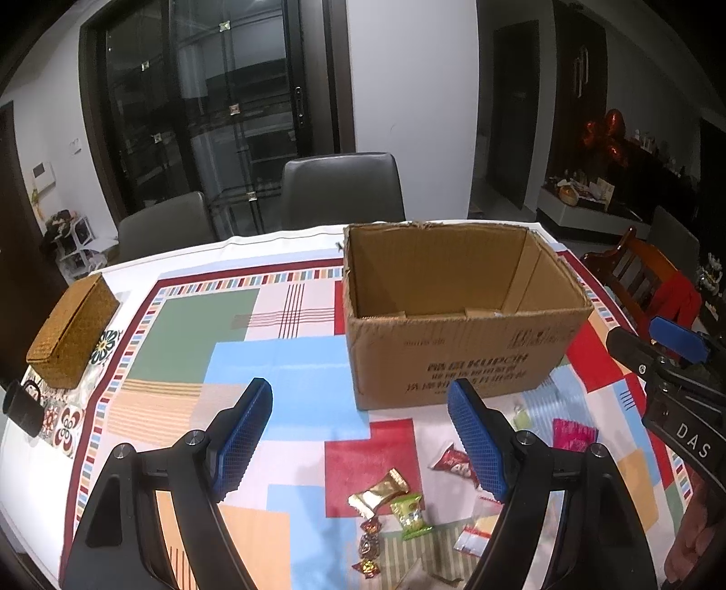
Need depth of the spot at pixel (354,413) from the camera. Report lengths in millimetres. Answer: roughly 300 millimetres
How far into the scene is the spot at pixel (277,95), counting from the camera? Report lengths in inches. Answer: roughly 40.0 inches
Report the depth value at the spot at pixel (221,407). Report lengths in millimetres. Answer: roughly 307 millimetres
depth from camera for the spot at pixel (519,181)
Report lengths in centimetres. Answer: roughly 236.0 centimetres
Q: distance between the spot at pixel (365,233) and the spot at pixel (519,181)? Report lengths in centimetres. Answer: roughly 293.0 centimetres
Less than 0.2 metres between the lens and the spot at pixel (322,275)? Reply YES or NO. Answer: NO
